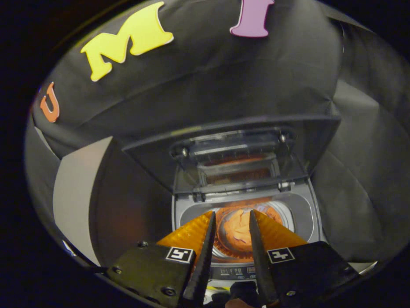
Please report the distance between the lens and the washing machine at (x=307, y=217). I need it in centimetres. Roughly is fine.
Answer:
around 23 cm
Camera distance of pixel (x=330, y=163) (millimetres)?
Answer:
around 477 mm
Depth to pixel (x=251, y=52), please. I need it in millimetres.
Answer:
around 380 mm
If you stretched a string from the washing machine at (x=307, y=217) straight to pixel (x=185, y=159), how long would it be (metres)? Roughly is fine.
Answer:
around 0.31 m
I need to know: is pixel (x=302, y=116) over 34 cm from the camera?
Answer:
no
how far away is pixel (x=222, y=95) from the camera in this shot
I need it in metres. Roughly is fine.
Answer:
around 0.57 m
